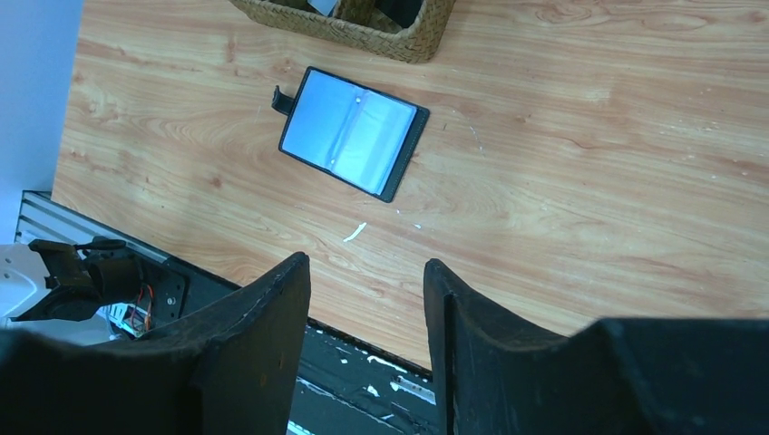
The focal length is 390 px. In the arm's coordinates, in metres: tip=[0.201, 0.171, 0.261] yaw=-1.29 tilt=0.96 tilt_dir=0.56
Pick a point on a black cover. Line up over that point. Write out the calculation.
Black cover: pixel (284, 103)
Spot straight below the gripper: (470, 240)
Gap right in the picture: about -0.210 m
Gap up in the picture: about 0.156 m
Picture right, in the arm's axes = (cos(yaw), sin(yaw)) = (cos(-1.29), sin(-1.29)) = (0.277, -0.961)
Picture up, in the arm's axes = (-sin(yaw), cos(yaw)) = (0.961, 0.277)
Move = gap right * picture right + gap up * picture up = -0.210 * (0.277, -0.961) + 0.156 * (0.961, 0.277) = (0.092, 0.245) m
Goal = tip + move = (0.201, 0.171) + (0.092, 0.245) = (0.293, 0.416) m
Distance to move = sqrt(0.092^2 + 0.245^2) = 0.262 m
Lined up already (within 0.02 m)? 0.262 >= 0.02, so no
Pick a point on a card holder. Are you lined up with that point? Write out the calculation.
Card holder: pixel (354, 129)
Spot straight below the gripper: (470, 240)
Gap right in the picture: about -0.119 m
Gap up in the picture: about 0.118 m
Picture right, in the arm's axes = (cos(yaw), sin(yaw)) = (cos(-1.29), sin(-1.29)) = (0.277, -0.961)
Picture up, in the arm's axes = (-sin(yaw), cos(yaw)) = (0.961, 0.277)
Move = gap right * picture right + gap up * picture up = -0.119 * (0.277, -0.961) + 0.118 * (0.961, 0.277) = (0.080, 0.147) m
Goal = tip + move = (0.201, 0.171) + (0.080, 0.147) = (0.281, 0.318) m
Distance to move = sqrt(0.080^2 + 0.147^2) = 0.167 m
Lined up (within 0.02 m)? 0.167 >= 0.02, so no
